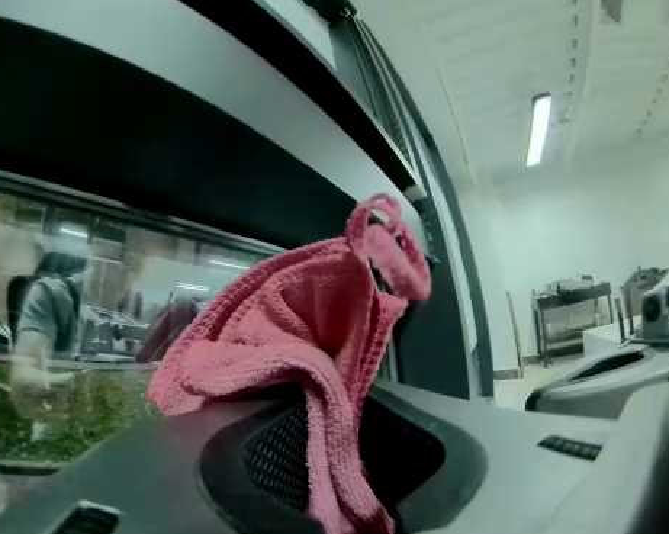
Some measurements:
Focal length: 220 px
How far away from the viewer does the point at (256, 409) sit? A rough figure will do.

Maybe 7 cm.

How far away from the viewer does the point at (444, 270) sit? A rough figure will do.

Maybe 27 cm.

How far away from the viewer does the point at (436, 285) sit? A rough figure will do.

Maybe 27 cm.

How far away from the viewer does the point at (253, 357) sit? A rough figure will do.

Maybe 7 cm.

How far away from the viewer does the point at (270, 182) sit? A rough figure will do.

Maybe 10 cm.

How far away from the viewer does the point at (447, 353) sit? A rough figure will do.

Maybe 25 cm.

